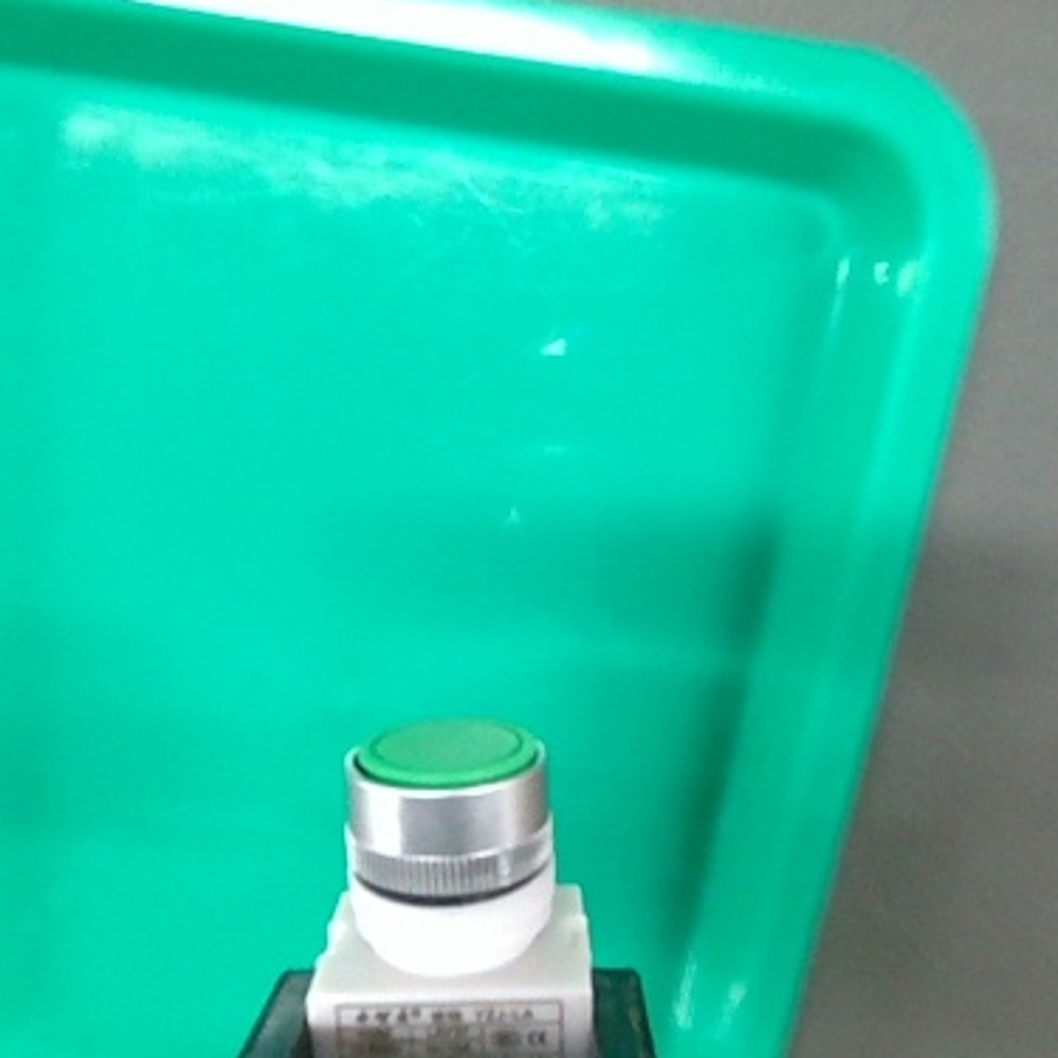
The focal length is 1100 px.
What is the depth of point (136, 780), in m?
0.309
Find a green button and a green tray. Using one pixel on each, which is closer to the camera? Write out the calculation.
Green button: pixel (438, 754), depth ≈ 14.6 cm
Green tray: pixel (292, 365), depth ≈ 27.0 cm
Compare the depths: 14.6 < 27.0
Answer: green button
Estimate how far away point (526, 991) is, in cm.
13.8
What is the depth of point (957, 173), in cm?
22.3
